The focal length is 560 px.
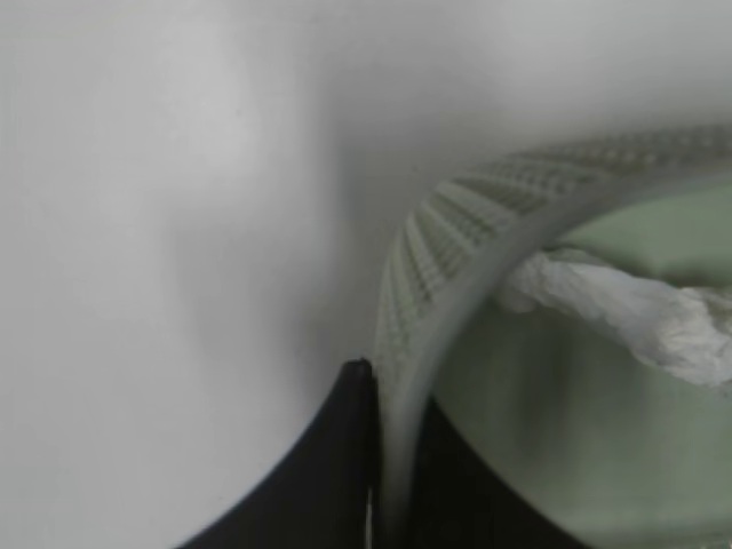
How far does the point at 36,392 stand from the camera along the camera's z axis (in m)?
0.21

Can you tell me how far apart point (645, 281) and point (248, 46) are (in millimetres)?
143

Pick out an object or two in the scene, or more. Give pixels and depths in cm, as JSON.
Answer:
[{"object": "basket wall", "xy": [395, 378], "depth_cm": 10.8}]

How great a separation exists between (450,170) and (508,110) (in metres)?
0.03

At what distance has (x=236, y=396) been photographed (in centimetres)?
21.8

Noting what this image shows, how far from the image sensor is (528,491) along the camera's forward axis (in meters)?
0.18

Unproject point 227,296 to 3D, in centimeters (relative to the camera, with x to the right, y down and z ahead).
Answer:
(-5.0, 1.5, 20.4)

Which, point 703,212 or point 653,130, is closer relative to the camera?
point 703,212

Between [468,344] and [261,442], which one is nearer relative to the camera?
[468,344]

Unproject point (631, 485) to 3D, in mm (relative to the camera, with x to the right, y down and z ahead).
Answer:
(88, 76, 189)

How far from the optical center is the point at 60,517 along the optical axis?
0.739 feet

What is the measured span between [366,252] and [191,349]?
7.4 cm

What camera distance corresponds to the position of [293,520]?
66mm

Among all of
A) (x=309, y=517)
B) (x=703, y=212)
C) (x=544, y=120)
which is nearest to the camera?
(x=309, y=517)

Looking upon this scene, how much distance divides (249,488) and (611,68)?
21.0cm

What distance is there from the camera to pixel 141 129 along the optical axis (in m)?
0.18

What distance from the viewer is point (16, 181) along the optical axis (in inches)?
7.17

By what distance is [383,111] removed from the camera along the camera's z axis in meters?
0.19
